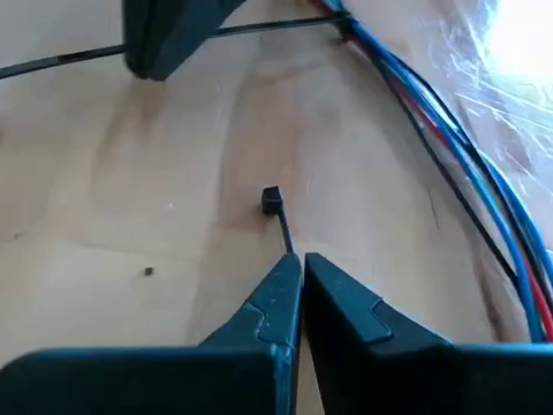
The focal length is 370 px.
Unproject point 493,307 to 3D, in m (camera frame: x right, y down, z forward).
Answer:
(0.069, 0.032, 0.119)

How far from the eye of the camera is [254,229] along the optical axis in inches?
4.79

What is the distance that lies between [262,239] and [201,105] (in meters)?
0.067

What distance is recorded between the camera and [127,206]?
0.119 metres

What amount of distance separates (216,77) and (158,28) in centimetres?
5.4

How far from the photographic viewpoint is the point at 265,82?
0.551 ft

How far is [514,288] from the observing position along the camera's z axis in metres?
0.124

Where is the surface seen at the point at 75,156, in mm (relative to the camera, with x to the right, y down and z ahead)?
(-70, -18, 127)

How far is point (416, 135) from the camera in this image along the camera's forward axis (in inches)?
6.40

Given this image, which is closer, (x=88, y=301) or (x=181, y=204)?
(x=88, y=301)

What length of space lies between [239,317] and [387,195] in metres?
0.091

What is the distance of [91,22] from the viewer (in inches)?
6.86

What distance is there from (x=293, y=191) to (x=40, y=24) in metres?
0.142

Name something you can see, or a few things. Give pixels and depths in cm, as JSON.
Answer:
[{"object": "black ziptie", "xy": [272, 201], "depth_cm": 12.5}]

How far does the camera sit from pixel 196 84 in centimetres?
16.0

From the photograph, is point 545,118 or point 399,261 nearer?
point 399,261

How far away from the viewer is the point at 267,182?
0.134 meters

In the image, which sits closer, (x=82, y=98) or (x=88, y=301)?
(x=88, y=301)
